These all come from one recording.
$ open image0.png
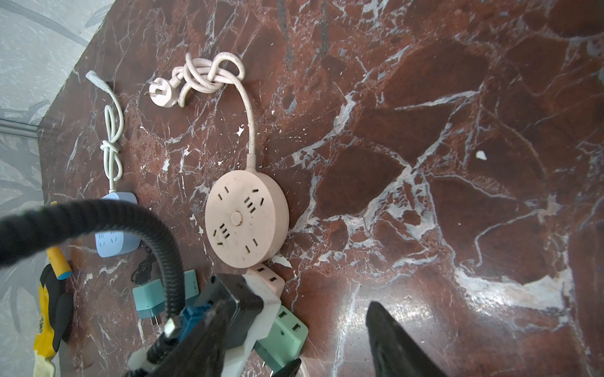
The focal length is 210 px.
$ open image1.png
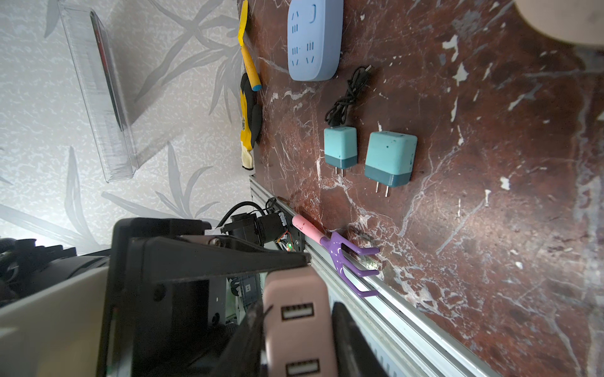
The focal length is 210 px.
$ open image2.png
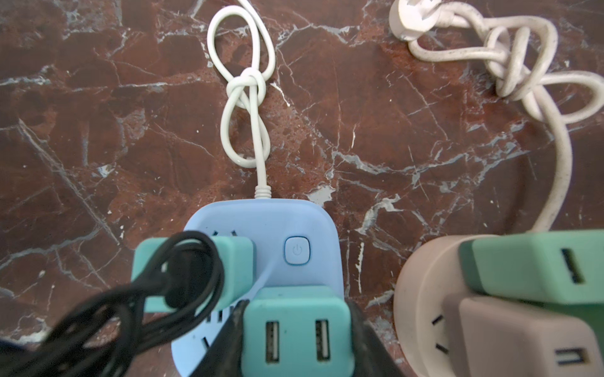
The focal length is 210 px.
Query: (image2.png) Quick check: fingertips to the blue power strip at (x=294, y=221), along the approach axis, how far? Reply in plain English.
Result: Around 0.046 meters to go.
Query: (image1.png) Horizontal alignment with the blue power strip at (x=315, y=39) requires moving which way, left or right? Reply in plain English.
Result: Confirmed: right.
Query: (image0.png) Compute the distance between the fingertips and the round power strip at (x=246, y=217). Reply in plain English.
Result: I'd put it at 0.145 meters.
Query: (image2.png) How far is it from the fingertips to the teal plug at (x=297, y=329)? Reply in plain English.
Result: About 0.018 meters straight-line.
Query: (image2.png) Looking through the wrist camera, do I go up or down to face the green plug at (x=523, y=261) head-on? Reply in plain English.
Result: Up.
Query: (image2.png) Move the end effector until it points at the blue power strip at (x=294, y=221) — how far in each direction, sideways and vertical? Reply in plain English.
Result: Correction is 0.002 meters right and 0.013 meters up.
